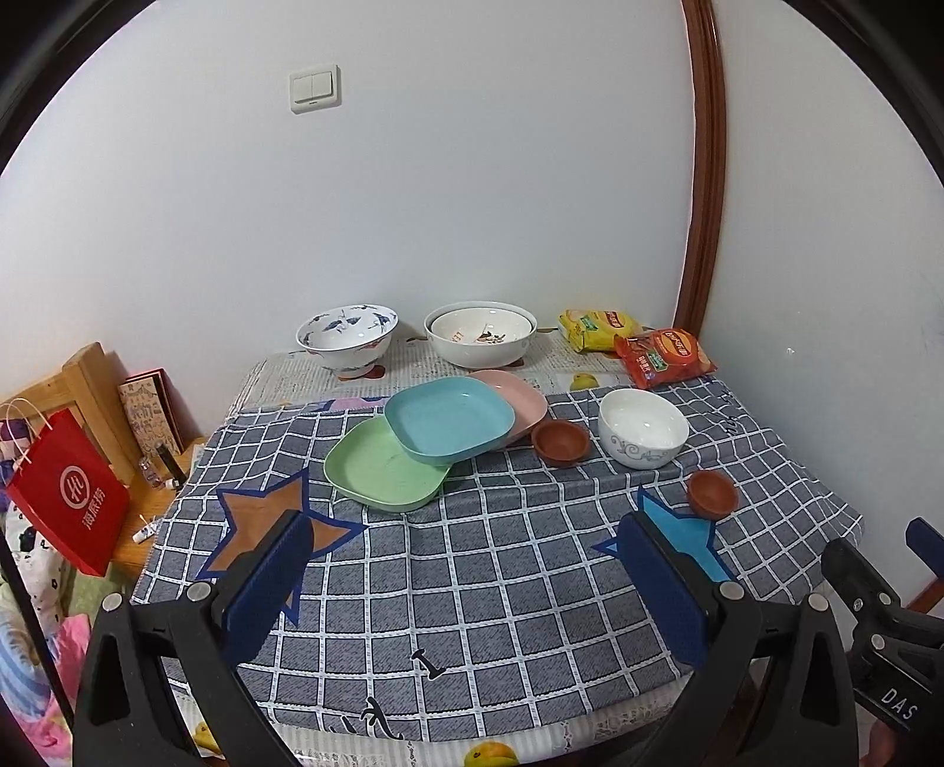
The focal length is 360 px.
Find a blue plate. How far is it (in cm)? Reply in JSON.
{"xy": [449, 419], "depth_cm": 45.9}
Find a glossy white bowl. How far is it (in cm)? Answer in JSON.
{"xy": [643, 426], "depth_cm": 45.3}
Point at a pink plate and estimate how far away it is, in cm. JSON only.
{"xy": [523, 396], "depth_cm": 52.0}
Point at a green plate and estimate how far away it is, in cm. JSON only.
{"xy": [384, 469], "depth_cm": 42.6}
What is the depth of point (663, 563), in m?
0.078
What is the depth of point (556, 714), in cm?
20.5
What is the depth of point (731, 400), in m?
0.535
